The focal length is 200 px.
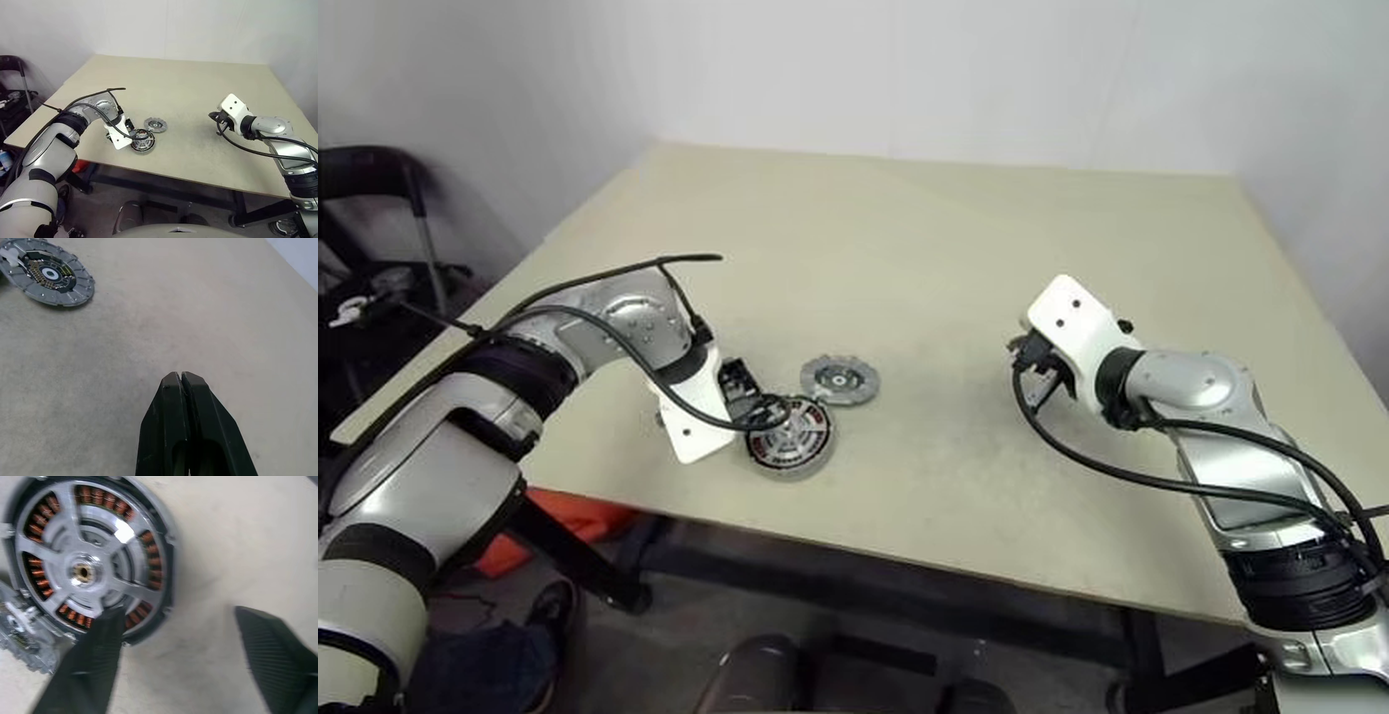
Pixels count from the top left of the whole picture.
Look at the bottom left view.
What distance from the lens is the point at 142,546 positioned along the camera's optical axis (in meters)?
0.09

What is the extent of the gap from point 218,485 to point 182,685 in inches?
5.08

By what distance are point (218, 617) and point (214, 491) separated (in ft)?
0.22

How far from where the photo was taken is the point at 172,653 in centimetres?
13.4

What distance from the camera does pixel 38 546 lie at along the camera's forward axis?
0.10 m

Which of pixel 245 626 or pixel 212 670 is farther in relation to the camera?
pixel 212 670

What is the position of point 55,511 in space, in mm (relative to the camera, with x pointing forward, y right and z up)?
(92, -50, 40)

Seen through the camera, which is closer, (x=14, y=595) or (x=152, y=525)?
(x=152, y=525)

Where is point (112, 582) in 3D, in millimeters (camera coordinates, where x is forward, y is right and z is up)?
(96, -23, 7)

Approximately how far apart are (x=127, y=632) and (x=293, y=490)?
0.344 feet

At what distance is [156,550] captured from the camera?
8.9 cm

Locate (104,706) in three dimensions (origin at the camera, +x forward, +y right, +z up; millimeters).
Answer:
(74, -21, -43)

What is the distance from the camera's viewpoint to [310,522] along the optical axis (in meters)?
0.09

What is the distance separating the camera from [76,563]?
0.308 feet

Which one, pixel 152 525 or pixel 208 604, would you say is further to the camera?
pixel 208 604

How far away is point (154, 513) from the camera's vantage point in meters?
0.09

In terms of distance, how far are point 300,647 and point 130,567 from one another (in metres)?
0.07

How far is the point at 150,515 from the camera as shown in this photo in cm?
8.4

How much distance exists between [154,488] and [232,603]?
2.90 inches

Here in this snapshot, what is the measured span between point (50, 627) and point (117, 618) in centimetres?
5.6

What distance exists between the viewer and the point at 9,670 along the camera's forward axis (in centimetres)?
18.3
